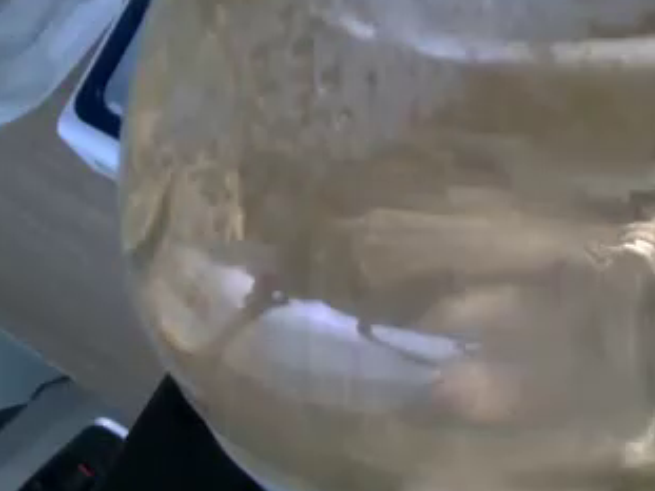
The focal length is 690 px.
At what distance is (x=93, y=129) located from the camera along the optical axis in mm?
386

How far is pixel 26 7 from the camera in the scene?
46.3cm

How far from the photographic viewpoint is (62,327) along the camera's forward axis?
0.425m

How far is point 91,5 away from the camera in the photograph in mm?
413

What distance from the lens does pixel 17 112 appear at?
0.412 m

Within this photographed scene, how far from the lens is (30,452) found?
0.919 meters
